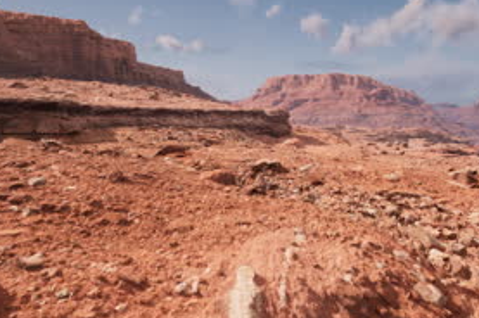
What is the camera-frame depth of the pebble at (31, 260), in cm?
321.3
